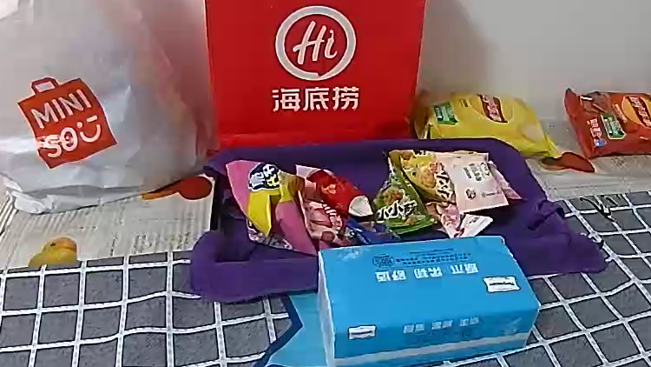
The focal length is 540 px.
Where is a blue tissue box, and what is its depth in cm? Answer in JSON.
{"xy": [395, 303], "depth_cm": 37.3}
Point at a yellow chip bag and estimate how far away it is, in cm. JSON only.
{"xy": [467, 114], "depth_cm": 66.2}
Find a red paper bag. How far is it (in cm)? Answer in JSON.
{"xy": [312, 12], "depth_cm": 50.3}
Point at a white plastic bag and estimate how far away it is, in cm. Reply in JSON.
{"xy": [62, 87], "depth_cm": 42.9}
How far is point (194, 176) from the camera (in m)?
0.584
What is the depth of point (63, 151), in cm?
46.8
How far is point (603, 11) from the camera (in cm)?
69.2
